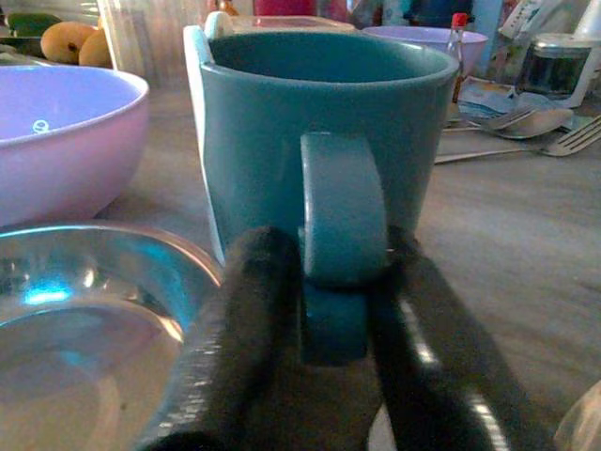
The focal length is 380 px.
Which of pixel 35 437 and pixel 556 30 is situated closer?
pixel 35 437

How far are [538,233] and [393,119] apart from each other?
162 millimetres

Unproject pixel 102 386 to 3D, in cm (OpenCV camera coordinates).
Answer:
(-6.8, 5.7, 13.0)

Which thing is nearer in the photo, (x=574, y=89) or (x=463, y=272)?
(x=463, y=272)

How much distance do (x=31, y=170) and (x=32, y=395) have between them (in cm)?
8.2

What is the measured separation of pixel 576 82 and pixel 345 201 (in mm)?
448

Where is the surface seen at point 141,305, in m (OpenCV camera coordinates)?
(-0.065, 0.034, 0.154)

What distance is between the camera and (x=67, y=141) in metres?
0.150

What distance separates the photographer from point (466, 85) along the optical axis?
0.446 m

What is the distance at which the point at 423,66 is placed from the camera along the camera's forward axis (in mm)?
140

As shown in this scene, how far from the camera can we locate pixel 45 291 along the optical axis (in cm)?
15.6

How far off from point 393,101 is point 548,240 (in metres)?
0.164

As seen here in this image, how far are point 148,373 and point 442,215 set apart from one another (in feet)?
0.570

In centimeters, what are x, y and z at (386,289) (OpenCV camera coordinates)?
(1.6, 1.3, 7.0)

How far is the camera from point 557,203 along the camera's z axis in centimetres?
24.1

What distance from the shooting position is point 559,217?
0.227 m

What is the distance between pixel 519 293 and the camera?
17.2 cm

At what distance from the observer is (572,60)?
0.385m

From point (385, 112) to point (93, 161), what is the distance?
0.436 feet

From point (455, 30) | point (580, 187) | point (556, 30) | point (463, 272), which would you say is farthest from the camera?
point (556, 30)

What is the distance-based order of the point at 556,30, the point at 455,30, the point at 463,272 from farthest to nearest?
the point at 556,30 > the point at 455,30 > the point at 463,272

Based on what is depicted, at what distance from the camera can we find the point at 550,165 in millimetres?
289

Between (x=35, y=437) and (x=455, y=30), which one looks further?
(x=455, y=30)
